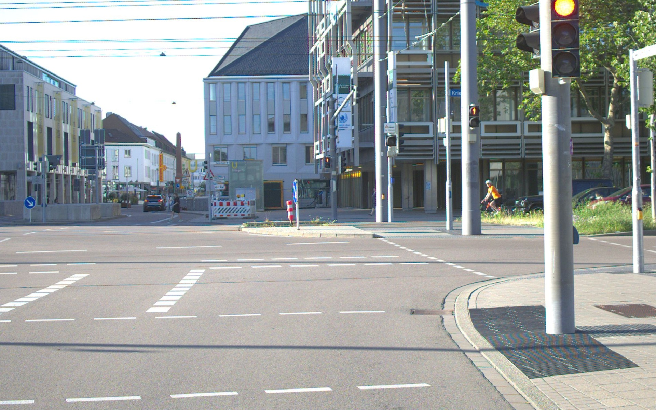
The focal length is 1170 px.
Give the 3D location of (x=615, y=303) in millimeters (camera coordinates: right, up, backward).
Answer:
(3516, -1234, -14192)

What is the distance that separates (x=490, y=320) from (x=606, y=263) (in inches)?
372

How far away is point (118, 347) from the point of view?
429 inches

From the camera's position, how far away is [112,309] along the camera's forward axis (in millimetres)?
14022

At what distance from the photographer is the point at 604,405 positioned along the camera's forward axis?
7.97m

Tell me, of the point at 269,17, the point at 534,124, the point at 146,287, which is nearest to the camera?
the point at 146,287

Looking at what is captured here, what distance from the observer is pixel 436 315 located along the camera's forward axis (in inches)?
529

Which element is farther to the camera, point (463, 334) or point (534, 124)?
point (534, 124)

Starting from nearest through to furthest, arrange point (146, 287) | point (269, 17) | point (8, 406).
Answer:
1. point (8, 406)
2. point (146, 287)
3. point (269, 17)

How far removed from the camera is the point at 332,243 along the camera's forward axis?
27.0 metres

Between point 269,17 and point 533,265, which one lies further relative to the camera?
point 269,17

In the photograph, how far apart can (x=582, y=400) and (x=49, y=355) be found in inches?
184

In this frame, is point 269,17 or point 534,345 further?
point 269,17

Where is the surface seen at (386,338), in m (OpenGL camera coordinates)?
(0.59, -1.34, -11.44)

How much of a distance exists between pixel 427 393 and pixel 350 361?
1.55m

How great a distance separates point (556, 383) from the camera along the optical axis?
8.78m

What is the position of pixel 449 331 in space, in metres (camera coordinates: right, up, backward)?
(1.27, -1.33, -12.04)

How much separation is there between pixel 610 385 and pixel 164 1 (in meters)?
27.1

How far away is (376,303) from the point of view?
14.6 meters

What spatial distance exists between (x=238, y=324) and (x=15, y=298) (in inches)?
167

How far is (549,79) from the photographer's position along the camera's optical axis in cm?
6180

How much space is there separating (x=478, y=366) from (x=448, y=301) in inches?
205

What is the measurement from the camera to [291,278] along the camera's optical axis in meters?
18.4
